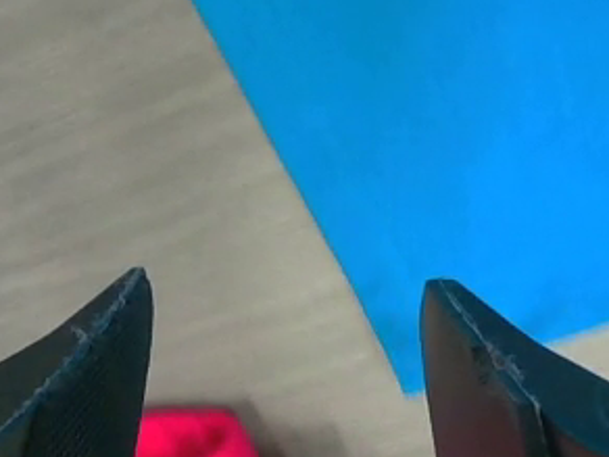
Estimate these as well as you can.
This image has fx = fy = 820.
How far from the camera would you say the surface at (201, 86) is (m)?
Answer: 0.257 meters
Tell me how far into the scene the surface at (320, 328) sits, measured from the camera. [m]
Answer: 0.281 meters
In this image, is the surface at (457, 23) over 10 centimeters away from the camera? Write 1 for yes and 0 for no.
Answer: 1
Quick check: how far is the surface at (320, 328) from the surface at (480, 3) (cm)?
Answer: 11.9 centimeters
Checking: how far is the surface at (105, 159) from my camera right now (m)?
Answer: 0.272 meters
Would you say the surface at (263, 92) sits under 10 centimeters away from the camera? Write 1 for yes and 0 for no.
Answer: 0
